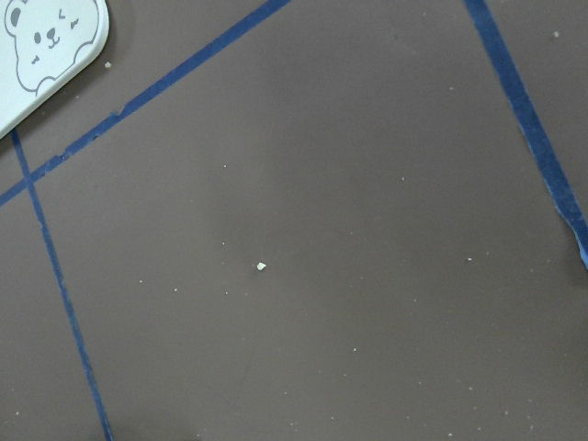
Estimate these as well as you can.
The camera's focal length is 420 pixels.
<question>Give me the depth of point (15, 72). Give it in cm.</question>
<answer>39.7</answer>
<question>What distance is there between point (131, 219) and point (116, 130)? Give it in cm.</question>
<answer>7.6</answer>
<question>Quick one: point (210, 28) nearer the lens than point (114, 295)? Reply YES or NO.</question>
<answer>YES</answer>
